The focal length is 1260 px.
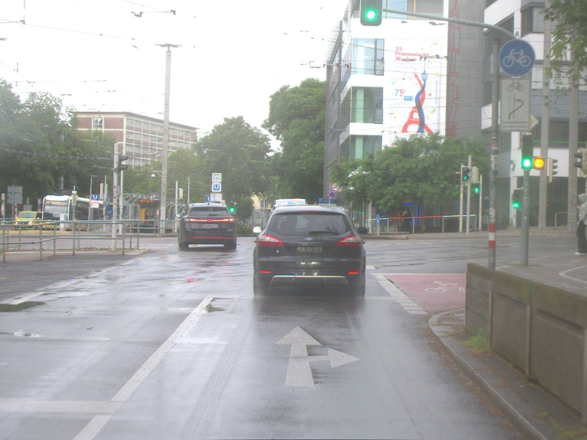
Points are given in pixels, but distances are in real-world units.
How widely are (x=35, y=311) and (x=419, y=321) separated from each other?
16.0 feet

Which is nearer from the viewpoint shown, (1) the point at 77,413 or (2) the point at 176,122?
(1) the point at 77,413

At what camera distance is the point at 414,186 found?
73213 millimetres

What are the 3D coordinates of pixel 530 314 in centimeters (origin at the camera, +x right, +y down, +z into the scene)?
(199, 79, 1056)

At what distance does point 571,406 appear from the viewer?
8661mm

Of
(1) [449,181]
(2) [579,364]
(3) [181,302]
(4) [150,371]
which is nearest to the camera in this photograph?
(2) [579,364]

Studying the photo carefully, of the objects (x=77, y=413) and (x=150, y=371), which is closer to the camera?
(x=77, y=413)

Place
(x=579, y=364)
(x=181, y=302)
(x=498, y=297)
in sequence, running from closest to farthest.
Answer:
(x=579, y=364) → (x=498, y=297) → (x=181, y=302)

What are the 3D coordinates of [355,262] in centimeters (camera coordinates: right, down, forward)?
(94, 64, 1907)

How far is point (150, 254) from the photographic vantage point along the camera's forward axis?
114ft

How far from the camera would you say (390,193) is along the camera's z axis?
73260mm

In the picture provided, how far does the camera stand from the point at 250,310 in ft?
61.6

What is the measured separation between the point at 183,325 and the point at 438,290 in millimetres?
7685

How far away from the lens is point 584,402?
27.8 feet

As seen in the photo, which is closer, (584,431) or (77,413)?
(584,431)

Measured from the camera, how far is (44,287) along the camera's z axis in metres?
20.7

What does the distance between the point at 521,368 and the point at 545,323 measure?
0.92m

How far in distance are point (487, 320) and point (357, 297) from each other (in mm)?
6061

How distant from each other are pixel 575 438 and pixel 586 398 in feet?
2.96

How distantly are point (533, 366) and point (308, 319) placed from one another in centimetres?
562

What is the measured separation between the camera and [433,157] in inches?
2915

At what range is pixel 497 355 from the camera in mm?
11638

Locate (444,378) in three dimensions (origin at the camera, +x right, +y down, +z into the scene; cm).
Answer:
(128, 133, 1060)
